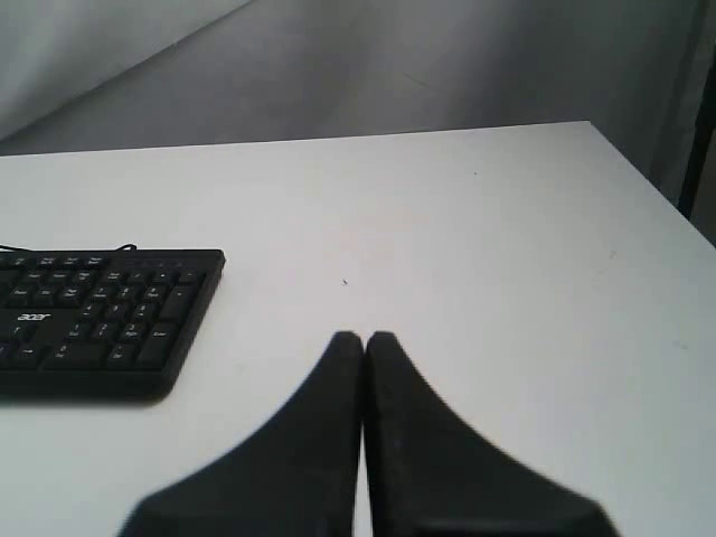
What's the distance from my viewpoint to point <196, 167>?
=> Around 56.4 centimeters
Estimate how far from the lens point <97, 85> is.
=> Around 75.4 centimeters
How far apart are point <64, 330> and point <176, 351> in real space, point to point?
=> Around 7.6 centimeters
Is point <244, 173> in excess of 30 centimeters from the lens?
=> Yes
